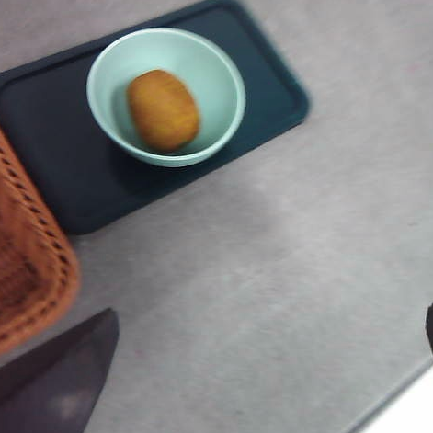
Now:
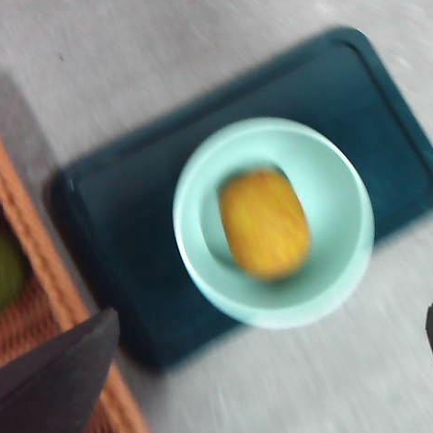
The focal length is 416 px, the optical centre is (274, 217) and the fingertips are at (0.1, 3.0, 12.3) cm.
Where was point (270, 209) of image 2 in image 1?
[167, 92]
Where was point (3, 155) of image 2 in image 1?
out of view
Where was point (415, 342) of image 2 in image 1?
[289, 211]
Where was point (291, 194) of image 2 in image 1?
[185, 87]
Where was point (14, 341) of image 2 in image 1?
out of view
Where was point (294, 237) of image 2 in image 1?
[187, 114]
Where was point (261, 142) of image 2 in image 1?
[161, 51]
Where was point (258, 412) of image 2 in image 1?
[163, 263]
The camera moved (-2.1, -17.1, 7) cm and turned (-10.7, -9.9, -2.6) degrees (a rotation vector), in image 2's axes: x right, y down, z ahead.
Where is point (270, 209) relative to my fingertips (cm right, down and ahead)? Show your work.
Same point in image 1: (167, 92)
Lens distortion: small
Corrected for the turn = (167, 92) rotated by (10.7, 9.9, 2.6) degrees = (244, 3)
Disparity in y = 3 - 209 = -206 px
Pixels from centre = 3 - 217 = -214 px
Depth = (focal length * move down - pixels from centre * move ahead) / disparity = (416 * (-17.1) - (-214) * 7) / (-206) = (-7113.6 - (-1498)) / (-206) = -5615.6 / (-206) = 27.3 cm
Right of the camera = (x - centre x) * depth / focal length = (270 - 274) * 27.3 / 416 = -0.3 cm
Down from the camera = (y - centre y) * depth / focal length = (209 - 217) * 27.3 / 416 = -0.5 cm
Offset = (right, down, depth) - fingertips = (-0.3, -0.5, 27.3) - (0.1, 3.0, 12.3) = (-0.4, -3.5, 15.0) cm
Is that point where the fingertips would close? no
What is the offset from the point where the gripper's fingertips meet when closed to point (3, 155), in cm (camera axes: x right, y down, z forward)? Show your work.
Same point in image 1: out of view, so can't triangulate
Depth by eye ~ 25.0 cm
Right of the camera = (x - centre x) * depth / focal length = (3 - 274) * 25.0 / 416 = -16.3 cm
Down from the camera = (y - centre y) * depth / focal length = (155 - 217) * 25.0 / 416 = -3.7 cm
Offset = (right, down, depth) - fingertips = (-16.3, -3.7, 25.0) - (0.1, 3.0, 12.3) = (-16.4, -6.7, 12.7) cm
Is that point where the fingertips would close? no
